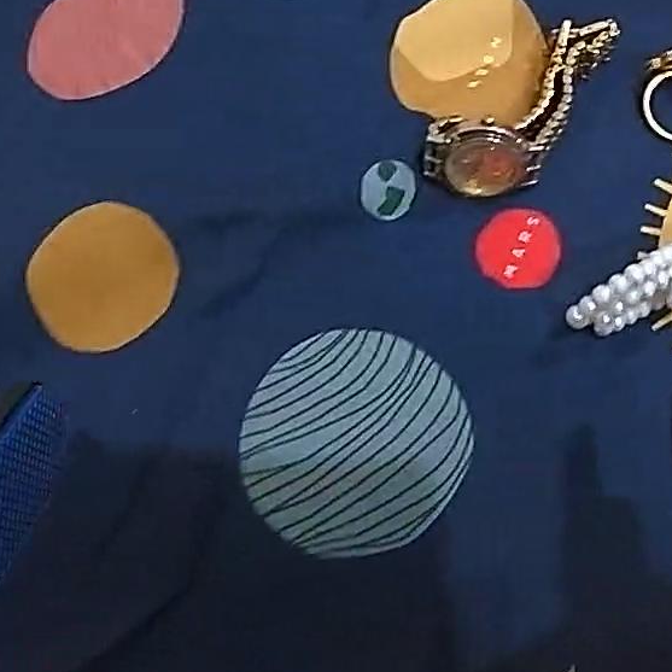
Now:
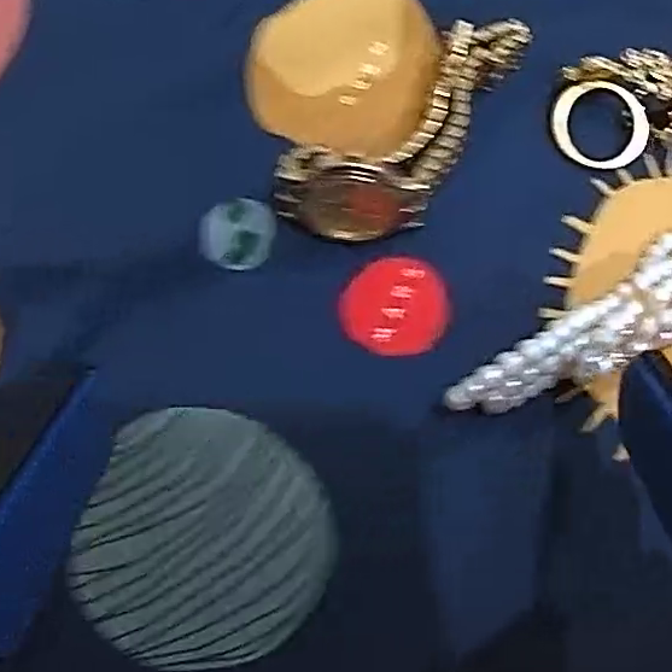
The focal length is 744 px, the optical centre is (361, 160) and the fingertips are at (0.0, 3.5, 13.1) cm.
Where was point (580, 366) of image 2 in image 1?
out of view
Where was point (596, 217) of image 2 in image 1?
out of view
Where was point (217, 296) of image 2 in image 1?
[370, 240]
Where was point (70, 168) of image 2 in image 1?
[236, 136]
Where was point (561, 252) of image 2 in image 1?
[652, 208]
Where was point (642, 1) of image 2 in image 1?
out of view
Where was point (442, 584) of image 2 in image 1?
[560, 478]
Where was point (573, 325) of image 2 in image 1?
[666, 257]
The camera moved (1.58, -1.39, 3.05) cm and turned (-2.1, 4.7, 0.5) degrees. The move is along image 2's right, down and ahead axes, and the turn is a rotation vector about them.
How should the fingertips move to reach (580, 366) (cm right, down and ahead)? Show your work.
Same point in image 1: out of view, so can't triangulate
Depth: about 12.3 cm
Right of the camera: about 3.9 cm
Down from the camera: about 3.6 cm
From the fingertips = (right, down, depth) - fingertips = (3.9, 3.6, 12.3) - (0.0, 3.5, 13.1) = (3.9, 0.1, -0.8) cm
Between the fingers? maybe
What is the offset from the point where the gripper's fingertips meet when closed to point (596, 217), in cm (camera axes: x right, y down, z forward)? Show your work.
Same point in image 1: out of view, so can't triangulate
Depth: about 15.1 cm
Right of the camera: about 5.0 cm
Down from the camera: about 1.2 cm
From the fingertips = (right, down, depth) - fingertips = (5.0, 1.2, 15.1) - (0.0, 3.5, 13.1) = (5.0, -2.3, 2.0) cm
Between the fingers? no
